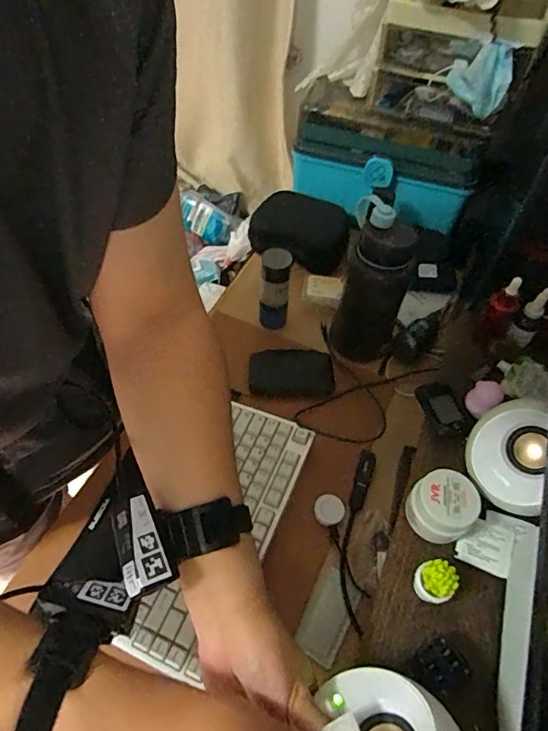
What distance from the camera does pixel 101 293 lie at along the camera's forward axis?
14.75 inches

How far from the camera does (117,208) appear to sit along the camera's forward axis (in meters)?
0.30

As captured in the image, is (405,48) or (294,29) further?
(294,29)

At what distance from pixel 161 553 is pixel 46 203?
24.2 cm

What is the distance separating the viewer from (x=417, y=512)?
0.48 meters

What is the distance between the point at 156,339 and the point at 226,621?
0.22 metres

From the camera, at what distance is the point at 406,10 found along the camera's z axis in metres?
0.68

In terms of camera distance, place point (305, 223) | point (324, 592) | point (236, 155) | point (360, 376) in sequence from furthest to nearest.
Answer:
point (236, 155), point (305, 223), point (360, 376), point (324, 592)

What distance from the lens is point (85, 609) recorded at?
34.8 cm

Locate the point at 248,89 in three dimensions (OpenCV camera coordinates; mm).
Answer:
(-54, -578, 997)

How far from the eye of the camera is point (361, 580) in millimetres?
554

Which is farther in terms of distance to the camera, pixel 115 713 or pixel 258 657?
pixel 258 657

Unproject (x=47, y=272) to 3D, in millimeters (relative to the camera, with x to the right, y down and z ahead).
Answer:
(-150, -62, 313)

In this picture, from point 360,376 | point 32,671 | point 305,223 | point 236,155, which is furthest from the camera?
point 236,155

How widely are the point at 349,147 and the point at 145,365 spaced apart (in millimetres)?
638

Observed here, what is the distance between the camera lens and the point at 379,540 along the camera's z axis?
1.894ft

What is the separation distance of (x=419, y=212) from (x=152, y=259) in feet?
2.13

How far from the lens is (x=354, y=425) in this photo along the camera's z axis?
2.181 feet

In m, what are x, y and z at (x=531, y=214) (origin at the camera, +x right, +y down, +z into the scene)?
(0.397, -0.235, 0.747)

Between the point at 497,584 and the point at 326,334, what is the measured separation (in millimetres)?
422

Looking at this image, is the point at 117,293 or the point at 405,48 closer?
the point at 117,293

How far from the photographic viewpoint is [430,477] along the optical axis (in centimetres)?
48.2

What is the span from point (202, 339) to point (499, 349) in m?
0.43
